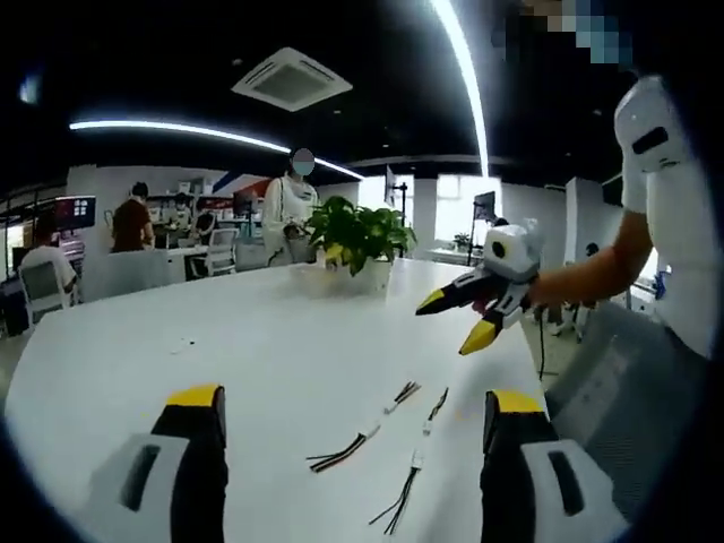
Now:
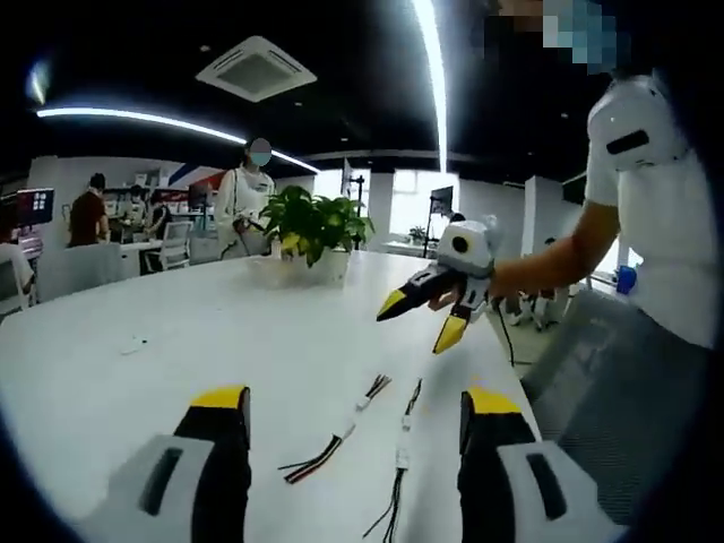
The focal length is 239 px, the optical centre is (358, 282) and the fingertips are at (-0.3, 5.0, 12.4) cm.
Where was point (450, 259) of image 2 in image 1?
[492, 264]
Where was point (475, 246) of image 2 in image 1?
[513, 250]
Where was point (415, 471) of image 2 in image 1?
[430, 472]
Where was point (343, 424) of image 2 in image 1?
[369, 424]
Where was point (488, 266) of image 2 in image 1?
[527, 271]
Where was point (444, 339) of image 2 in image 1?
[471, 341]
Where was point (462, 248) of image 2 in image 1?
[500, 253]
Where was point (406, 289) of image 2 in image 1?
[447, 289]
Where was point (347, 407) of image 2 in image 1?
[376, 409]
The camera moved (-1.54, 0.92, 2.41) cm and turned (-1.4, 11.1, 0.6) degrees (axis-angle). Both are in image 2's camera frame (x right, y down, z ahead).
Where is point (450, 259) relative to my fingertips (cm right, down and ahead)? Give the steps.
Match in image 1: (492, 264)
Lens distortion: too large to triangulate
Estimated depth ≈ 30.8 cm
Right of the camera ≈ 12.6 cm
Down from the camera ≈ -3.1 cm
From the fingertips = (right, down, depth) - fingertips = (12.6, -3.1, 30.8) - (-0.3, 5.0, 12.4) = (12.9, -8.1, 18.4) cm
Between the fingers? no
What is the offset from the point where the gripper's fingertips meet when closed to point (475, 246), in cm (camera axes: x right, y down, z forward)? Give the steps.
Match in image 1: (513, 250)
Lens distortion: too large to triangulate
Estimated depth ≈ 27.5 cm
Right of the camera ≈ 14.9 cm
Down from the camera ≈ -4.6 cm
From the fingertips = (right, down, depth) - fingertips = (14.9, -4.6, 27.5) - (-0.3, 5.0, 12.4) = (15.2, -9.6, 15.1) cm
Between the fingers? no
